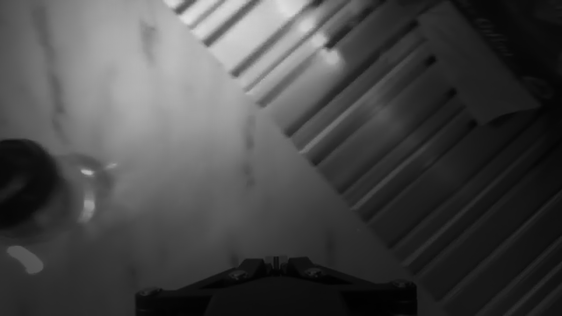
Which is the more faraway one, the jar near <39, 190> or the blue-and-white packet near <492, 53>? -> the blue-and-white packet
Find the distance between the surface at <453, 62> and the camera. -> 38.8 cm
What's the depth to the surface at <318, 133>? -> 39.0 cm
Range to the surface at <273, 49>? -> 38.2 cm
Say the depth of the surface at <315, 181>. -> 38.8 cm
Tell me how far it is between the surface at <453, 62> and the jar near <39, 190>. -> 36.7 cm
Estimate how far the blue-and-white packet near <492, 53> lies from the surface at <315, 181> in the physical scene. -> 19.7 cm
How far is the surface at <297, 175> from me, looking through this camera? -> 38.7 cm
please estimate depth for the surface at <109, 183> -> 37.2 cm
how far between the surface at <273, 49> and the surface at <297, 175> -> 12.4 cm
